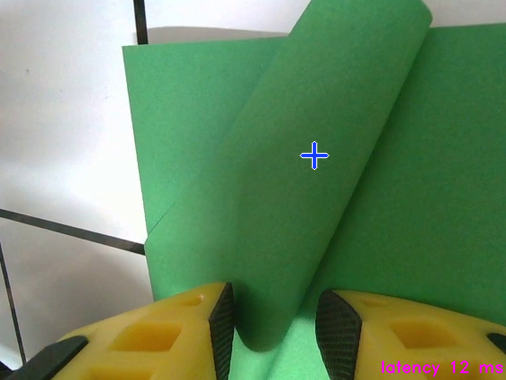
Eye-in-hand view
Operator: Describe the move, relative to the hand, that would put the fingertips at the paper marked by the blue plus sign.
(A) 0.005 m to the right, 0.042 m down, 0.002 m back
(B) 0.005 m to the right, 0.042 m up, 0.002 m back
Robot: B
